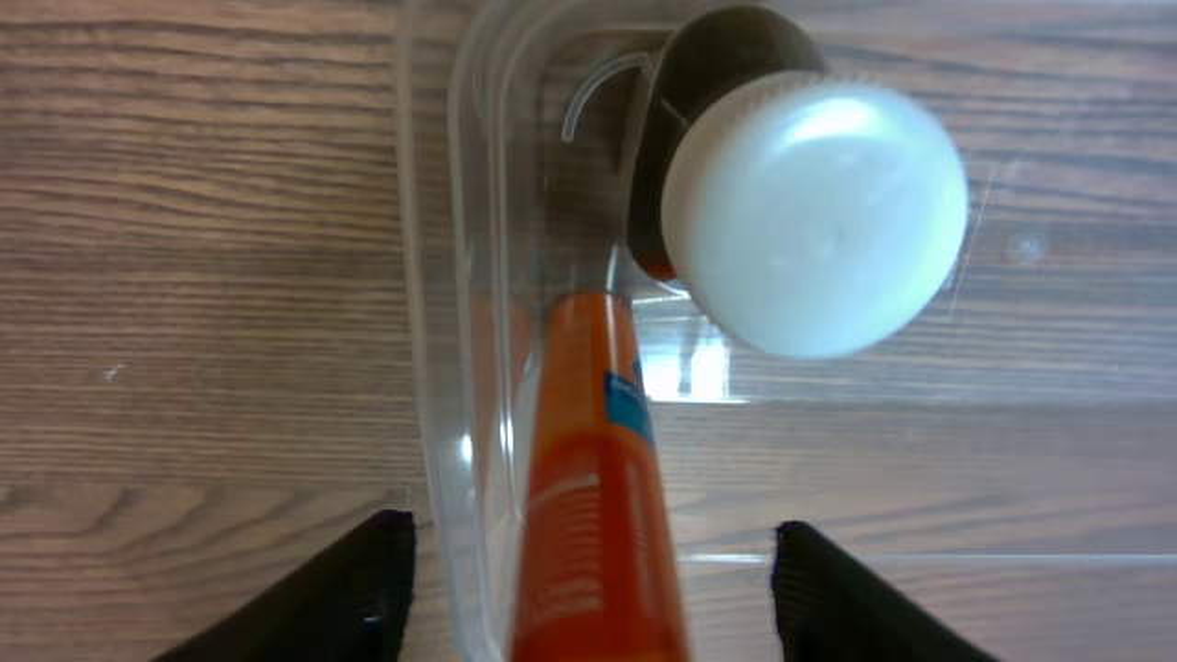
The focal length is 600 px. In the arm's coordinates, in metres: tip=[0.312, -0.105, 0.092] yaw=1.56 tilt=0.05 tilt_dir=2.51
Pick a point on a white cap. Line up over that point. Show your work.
White cap: pixel (815, 194)
Spot straight below the gripper: (584, 543)
Error right in the image ≈ 0.021 m
Error up in the image ≈ 0.059 m
Image right, in the arm's axes = (cos(yaw), sin(yaw)) = (cos(1.56), sin(1.56)) = (0.011, 1.000)
Image up, in the arm's axes = (-sin(yaw), cos(yaw)) = (-1.000, 0.011)
Move = error right × image right + error up × image up = 0.021 × (0.011, 1.000) + 0.059 × (-1.000, 0.011) = (-0.059, 0.022) m
New position = tip + move = (0.312, -0.105) + (-0.059, 0.022) = (0.253, -0.083) m
Length of the move = √((-0.059)² + 0.022²) = 0.063 m
Lined up already (within 0.02 m)? 0.063 ≥ 0.02, so no
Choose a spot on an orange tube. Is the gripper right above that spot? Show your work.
Orange tube: pixel (598, 607)
Spot straight below the gripper: (584, 543)
Error right in the image ≈ 0.001 m
Error up in the image ≈ 0.004 m
Image right, in the arm's axes = (cos(yaw), sin(yaw)) = (cos(1.56), sin(1.56)) = (0.011, 1.000)
Image up, in the arm's axes = (-sin(yaw), cos(yaw)) = (-1.000, 0.011)
Move = error right × image right + error up × image up = 0.001 × (0.011, 1.000) + 0.004 × (-1.000, 0.011) = (-0.004, 0.001) m
New position = tip + move = (0.312, -0.105) + (-0.004, 0.001) = (0.308, -0.104) m
Length of the move = √((-0.004)² + 0.001²) = 0.004 m
Lined up (within 0.02 m)? 0.004 < 0.02, so yes
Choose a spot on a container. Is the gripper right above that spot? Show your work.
Container: pixel (966, 447)
Spot straight below the gripper: (584, 543)
Error right in the image ≈ 0.141 m
Error up in the image ≈ -0.053 m (as if seen from straight overhead; perspective puts the point's pixel above the landing spot)
Image right, in the arm's axes = (cos(yaw), sin(yaw)) = (cos(1.56), sin(1.56)) = (0.011, 1.000)
Image up, in the arm's axes = (-sin(yaw), cos(yaw)) = (-1.000, 0.011)
Move = error right × image right + error up × image up = 0.141 × (0.011, 1.000) + (-0.053) × (-1.000, 0.011) = (0.055, 0.140) m
New position = tip + move = (0.312, -0.105) + (0.055, 0.140) = (0.367, 0.035) m
Length of the move = √(0.055² + 0.140²) = 0.150 m
Lined up (within 0.02 m)? 0.150 ≥ 0.02, so no
